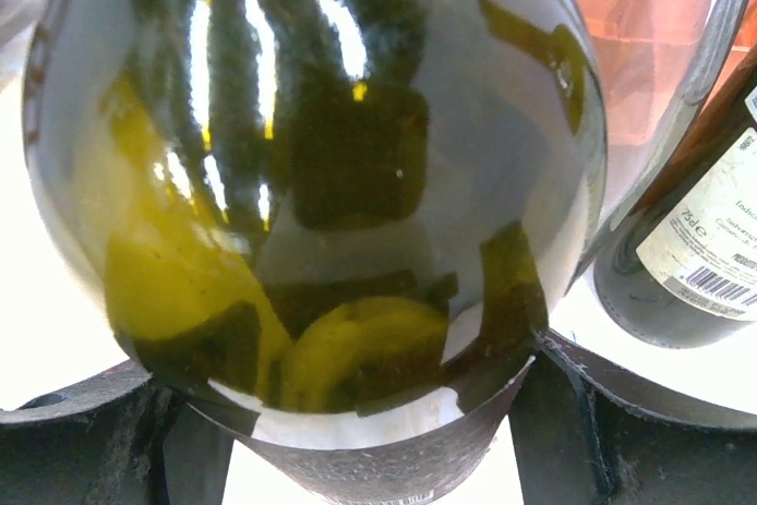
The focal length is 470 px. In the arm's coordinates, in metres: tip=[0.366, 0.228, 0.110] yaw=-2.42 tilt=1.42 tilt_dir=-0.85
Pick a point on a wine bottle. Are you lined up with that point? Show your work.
Wine bottle: pixel (732, 231)
Going straight down, the gripper lands at: (388, 390)
Gap right in the image: about 0.117 m
Gap up in the image: about 0.024 m
Image right, in the arm's axes = (cos(yaw), sin(yaw)) = (cos(-2.42), sin(-2.42)) = (-0.751, -0.661)
Image up, in the arm's axes = (-sin(yaw), cos(yaw)) = (0.661, -0.751)
Move = gap right * image right + gap up * image up = 0.117 * (-0.751, -0.661) + 0.024 * (0.661, -0.751) = (-0.072, -0.095) m
New position = tip + move = (0.366, 0.228) + (-0.072, -0.095) = (0.294, 0.133) m
Distance to move = sqrt((-0.072)^2 + (-0.095)^2) = 0.119 m
Lined up (within 0.02 m)? 0.119 >= 0.02, so no
